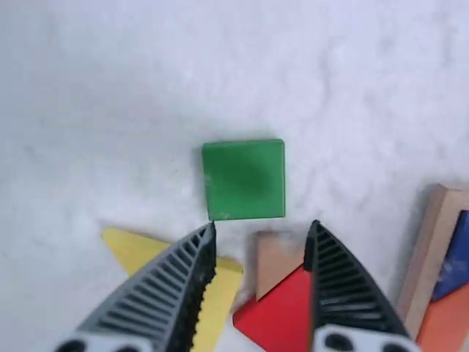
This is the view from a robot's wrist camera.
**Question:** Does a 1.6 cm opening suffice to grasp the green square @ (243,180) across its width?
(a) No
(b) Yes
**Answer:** a

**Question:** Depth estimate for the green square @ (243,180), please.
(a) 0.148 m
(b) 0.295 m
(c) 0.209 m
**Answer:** a

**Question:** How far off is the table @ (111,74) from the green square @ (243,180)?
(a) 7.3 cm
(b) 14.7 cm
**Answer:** a

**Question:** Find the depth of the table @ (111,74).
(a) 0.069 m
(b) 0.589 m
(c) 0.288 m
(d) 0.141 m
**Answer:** d

